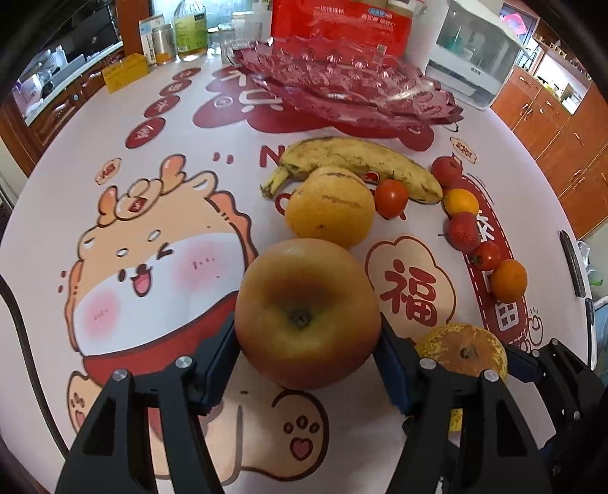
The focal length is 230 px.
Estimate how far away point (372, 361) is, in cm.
13.5
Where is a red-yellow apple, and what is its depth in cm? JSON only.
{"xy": [307, 316], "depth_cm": 8.4}
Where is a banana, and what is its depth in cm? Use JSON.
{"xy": [360, 157], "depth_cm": 17.0}
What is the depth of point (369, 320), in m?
0.085
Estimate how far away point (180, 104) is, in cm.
23.7
